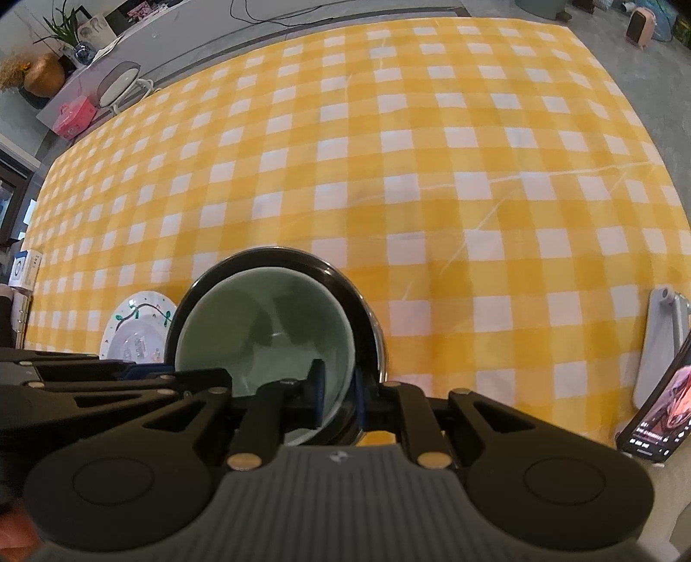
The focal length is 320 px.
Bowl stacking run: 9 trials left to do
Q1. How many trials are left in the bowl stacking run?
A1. There are 9 trials left.

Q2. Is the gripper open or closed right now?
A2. The gripper is open, with a gap between its two fingers.

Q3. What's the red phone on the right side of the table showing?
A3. The phone is black rather than red, and its lit screen shows a mostly dark picture with some pink in it.

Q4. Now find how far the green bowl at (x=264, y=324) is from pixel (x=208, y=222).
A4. 8.1 inches

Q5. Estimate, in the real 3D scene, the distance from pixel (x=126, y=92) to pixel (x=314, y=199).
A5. 58.3 inches

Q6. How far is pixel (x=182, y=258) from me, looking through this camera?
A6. 12.4 inches

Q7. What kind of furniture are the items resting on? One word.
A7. Table

